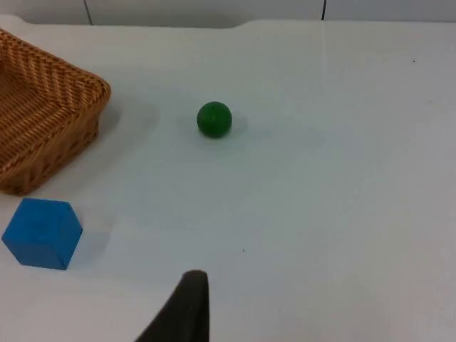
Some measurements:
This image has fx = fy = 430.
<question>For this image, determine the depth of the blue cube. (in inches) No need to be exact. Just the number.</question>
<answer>16</answer>
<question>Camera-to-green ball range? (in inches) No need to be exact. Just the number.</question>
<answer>21</answer>
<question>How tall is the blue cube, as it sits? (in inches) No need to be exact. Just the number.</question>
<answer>2</answer>
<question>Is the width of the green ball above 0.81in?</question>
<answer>yes</answer>
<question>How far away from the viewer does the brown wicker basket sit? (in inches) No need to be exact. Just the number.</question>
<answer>23</answer>
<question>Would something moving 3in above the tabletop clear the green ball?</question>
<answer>yes</answer>
